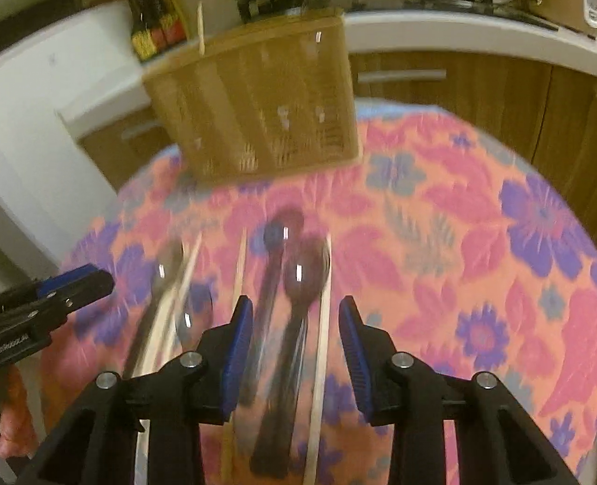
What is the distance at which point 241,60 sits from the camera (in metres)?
0.189

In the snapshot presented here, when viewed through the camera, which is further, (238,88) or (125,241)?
(125,241)

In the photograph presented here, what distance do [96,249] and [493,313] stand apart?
411mm

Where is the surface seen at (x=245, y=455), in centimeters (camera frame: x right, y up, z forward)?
(-3.3, -13.3, 14.1)

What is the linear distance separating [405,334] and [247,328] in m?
0.113

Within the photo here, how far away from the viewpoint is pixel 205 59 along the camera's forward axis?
0.609 ft

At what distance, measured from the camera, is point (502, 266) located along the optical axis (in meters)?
0.175

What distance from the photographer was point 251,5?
52.7 cm

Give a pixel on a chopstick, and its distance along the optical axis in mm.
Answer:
(322, 378), 164 mm

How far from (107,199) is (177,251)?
529 mm

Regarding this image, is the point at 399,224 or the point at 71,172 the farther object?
the point at 71,172

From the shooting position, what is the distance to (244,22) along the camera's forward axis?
1.814 ft

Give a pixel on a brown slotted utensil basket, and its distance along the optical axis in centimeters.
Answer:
[251,104], 22.3 centimeters

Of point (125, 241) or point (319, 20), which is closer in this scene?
point (319, 20)

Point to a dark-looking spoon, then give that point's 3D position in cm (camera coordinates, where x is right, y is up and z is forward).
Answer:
(305,273), at (0.5, -2.3, 21.4)

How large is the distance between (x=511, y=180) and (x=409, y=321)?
7.10 inches

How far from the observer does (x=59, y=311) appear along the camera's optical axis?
0.131 metres

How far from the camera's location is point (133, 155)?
543 mm

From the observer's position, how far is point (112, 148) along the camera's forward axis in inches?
20.67

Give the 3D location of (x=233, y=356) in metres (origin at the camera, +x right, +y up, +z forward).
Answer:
(-0.020, -0.035, 0.081)
